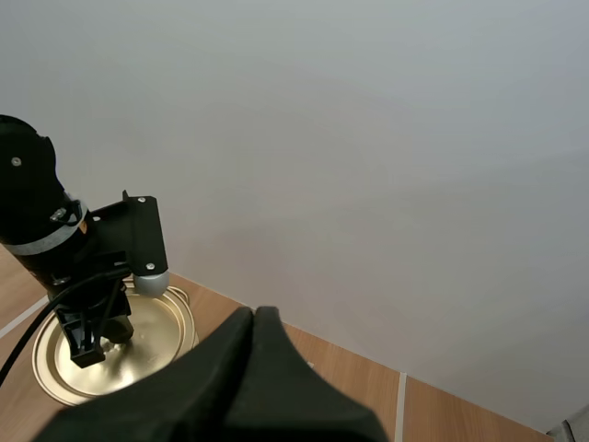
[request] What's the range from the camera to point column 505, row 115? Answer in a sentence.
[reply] Point column 505, row 115 sits about 38.0 cm away.
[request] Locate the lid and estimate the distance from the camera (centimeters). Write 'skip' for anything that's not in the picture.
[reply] column 148, row 354, 43.3 cm
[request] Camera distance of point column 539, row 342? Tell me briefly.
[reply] Close to 51.6 cm.
